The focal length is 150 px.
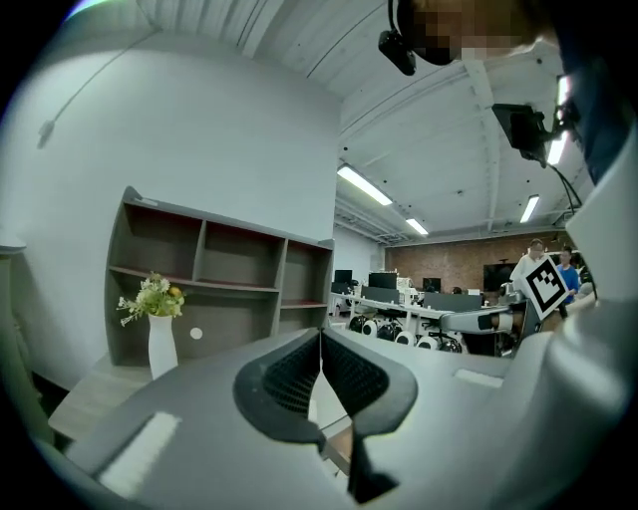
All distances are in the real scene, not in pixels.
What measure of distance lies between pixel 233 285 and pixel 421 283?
5.62 meters

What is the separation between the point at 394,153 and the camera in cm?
179.3

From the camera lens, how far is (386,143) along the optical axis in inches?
65.08

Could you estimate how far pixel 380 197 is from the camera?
2236mm

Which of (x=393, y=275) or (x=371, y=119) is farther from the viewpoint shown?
(x=393, y=275)

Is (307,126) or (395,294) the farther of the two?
(395,294)

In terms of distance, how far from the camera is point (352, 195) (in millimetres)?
3117

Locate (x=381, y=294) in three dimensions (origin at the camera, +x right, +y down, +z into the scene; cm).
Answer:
(114.5, 74.1, 256.1)

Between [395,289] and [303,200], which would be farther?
[395,289]

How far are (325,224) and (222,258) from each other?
58.3 centimetres

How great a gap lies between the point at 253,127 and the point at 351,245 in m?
4.54

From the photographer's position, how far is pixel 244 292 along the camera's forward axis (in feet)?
1.92

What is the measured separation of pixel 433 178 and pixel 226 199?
3.01 m

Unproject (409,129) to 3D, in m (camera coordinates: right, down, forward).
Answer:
(1.100, -1.507, 1.339)

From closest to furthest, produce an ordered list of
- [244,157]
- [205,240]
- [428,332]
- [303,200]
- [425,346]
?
[205,240] → [244,157] → [303,200] → [425,346] → [428,332]

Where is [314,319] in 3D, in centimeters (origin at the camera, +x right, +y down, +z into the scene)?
(-2.1, 34.7, 75.2)

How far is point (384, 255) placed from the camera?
5.60m

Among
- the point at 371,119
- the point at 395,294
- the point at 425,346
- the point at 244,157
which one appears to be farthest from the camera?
the point at 395,294

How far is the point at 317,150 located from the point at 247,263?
840mm

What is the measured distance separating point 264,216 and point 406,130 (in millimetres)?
2004

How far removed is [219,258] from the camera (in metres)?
0.54

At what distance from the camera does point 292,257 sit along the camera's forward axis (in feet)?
2.42

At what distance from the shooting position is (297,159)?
786 millimetres
